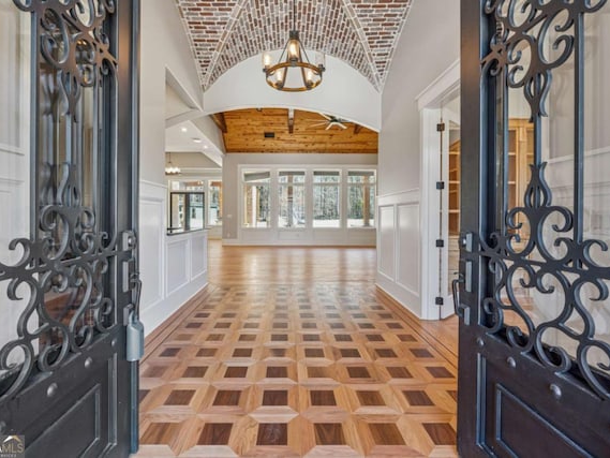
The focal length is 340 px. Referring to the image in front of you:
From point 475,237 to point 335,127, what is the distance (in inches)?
358

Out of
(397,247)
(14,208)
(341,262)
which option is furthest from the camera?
(341,262)

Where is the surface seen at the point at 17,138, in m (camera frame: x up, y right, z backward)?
(0.26, -0.84, -0.99)

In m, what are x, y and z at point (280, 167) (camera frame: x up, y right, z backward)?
(2.06, -0.83, -11.56)

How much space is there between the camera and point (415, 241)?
151 inches

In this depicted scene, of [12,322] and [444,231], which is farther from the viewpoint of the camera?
[444,231]

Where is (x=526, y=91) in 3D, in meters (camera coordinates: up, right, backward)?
(0.43, 0.69, -1.09)

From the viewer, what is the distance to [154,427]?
5.70 ft

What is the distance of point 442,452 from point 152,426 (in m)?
1.42

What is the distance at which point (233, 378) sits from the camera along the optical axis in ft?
7.48

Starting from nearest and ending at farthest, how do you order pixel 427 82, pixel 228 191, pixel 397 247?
pixel 427 82
pixel 397 247
pixel 228 191

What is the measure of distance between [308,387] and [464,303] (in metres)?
1.21

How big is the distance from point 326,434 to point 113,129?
1670mm

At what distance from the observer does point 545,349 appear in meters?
1.04

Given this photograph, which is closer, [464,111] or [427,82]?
[464,111]

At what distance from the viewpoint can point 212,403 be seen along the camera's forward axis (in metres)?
1.96

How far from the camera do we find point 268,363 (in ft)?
8.28

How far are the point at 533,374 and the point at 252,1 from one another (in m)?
4.43

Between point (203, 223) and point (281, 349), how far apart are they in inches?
507

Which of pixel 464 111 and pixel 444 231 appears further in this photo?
pixel 444 231

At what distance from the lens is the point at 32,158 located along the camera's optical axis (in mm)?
924

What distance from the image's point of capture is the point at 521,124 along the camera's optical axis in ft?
4.58

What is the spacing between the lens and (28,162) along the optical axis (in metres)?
1.02
